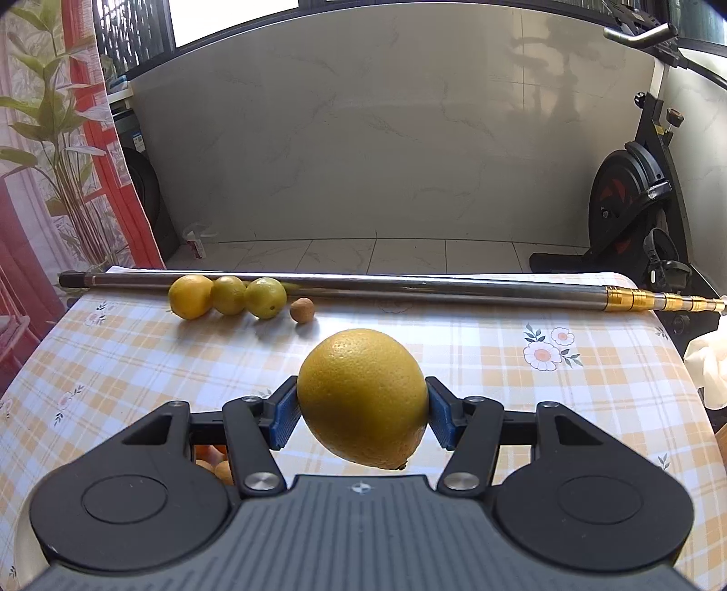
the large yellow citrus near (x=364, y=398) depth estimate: 10.6 cm
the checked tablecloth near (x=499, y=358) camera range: 29.9 cm
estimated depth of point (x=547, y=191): 116.0 cm
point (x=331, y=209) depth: 142.4 cm
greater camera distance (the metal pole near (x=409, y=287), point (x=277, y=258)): point (x=277, y=258)
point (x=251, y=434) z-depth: 7.5 cm
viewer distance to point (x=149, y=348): 36.2 cm
